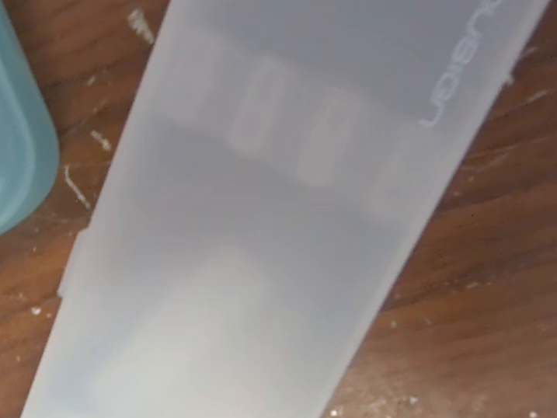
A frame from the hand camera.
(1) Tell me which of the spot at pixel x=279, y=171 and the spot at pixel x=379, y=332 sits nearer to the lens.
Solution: The spot at pixel x=279, y=171
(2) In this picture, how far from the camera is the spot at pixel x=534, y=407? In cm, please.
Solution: 14.9 cm
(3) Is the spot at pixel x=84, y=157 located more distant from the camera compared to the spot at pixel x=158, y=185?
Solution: Yes
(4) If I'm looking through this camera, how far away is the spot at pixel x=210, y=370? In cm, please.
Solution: 12.3 cm
